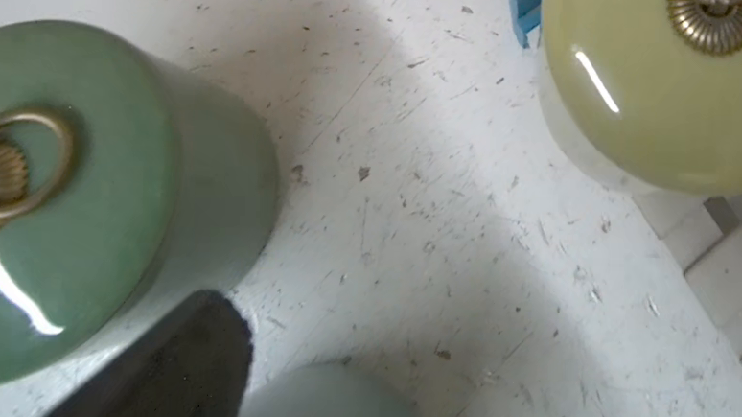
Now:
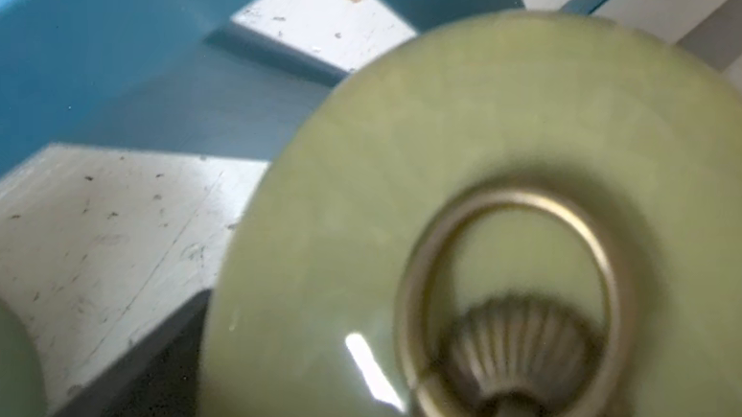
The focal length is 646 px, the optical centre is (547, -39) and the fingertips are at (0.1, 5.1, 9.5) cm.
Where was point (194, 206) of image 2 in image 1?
[383, 51]
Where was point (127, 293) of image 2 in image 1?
[335, 106]
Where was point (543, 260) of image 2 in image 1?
out of view
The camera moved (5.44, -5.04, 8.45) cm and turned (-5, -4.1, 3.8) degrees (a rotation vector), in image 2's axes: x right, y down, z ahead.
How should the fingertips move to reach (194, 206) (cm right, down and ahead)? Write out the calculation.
Match in image 1: (383, 51)
Lens distortion: small
Without the rotation = (383, 51) rotated by (5, 4.1, -3.8) degrees = (437, 2)
Parallax in x = 437 − 194 = 243 px
Pixels from centre = 437 − 547 = -110 px
Depth = (focal length × move right − pixels from centre × move ahead) / parallax = (646 × 5.44 − (-110) × 8.45) / 243 = (3514.24 − (-929.5)) / 243 = 4443.74 / 243 = 18.3 cm
Right of the camera ≈ -10.1 cm
Down from the camera ≈ 6.5 cm
Offset = (right, down, depth) − fingertips = (-10.1, 6.5, 18.3) − (0.1, 5.1, 9.5) = (-10.2, 1.4, 8.8) cm
Would the fingertips close on that exact spot? no
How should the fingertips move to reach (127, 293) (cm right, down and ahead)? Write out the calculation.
Match in image 1: (335, 106)
Lens distortion: small
Without the rotation = (335, 106) rotated by (5, 4.1, -3.8) degrees = (396, 57)
Parallax in x = 396 − 127 = 269 px
Pixels from centre = 396 − 547 = -151 px
Depth = (focal length × move right − pixels from centre × move ahead) / parallax = (646 × 5.44 − (-151) × 8.45) / 269 = (3514.24 − (-1275.95)) / 269 = 4790.19 / 269 = 17.8 cm
Right of the camera ≈ -11.6 cm
Down from the camera ≈ 8.6 cm
Offset = (right, down, depth) − fingertips = (-11.6, 8.6, 17.8) − (0.1, 5.1, 9.5) = (-11.7, 3.5, 8.3) cm
Would the fingertips close on that exact spot? no
